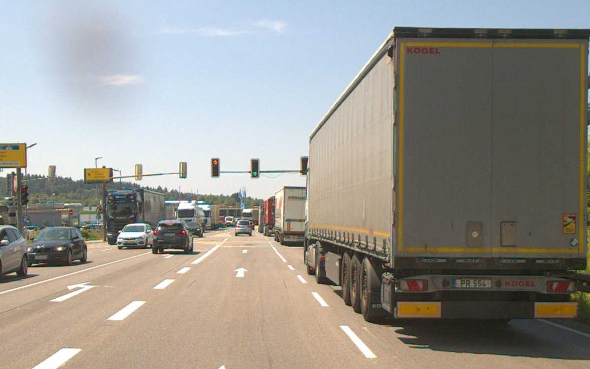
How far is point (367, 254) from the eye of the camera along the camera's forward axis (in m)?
14.3

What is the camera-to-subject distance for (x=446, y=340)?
10.8 meters

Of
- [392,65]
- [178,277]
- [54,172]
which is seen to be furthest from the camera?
[54,172]

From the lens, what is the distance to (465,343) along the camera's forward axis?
10774 millimetres

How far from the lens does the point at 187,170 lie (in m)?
70.3

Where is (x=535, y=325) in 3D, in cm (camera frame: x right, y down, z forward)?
(378, 212, 1298)

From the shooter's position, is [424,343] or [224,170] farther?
[224,170]

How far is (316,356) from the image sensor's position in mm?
9597

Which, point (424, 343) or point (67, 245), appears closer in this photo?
point (424, 343)

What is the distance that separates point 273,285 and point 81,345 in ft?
34.7

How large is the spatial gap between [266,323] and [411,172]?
12.2 ft

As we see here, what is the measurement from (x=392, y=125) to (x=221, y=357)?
3.69 meters

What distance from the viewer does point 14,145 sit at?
4755cm

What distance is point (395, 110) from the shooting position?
10.7m

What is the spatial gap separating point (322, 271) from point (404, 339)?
393 inches

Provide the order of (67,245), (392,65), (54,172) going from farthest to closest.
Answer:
(54,172) → (67,245) → (392,65)

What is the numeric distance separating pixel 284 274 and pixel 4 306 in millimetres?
11627

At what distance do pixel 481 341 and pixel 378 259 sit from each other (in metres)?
2.28

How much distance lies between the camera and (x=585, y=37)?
10464mm

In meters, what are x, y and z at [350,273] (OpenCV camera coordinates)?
(1.07, 1.65, 15.94)

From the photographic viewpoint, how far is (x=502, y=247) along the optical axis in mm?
10368

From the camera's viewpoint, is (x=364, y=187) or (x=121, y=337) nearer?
(x=121, y=337)

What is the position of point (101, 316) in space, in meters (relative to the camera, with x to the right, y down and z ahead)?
(-3.14, 2.04, 12.95)
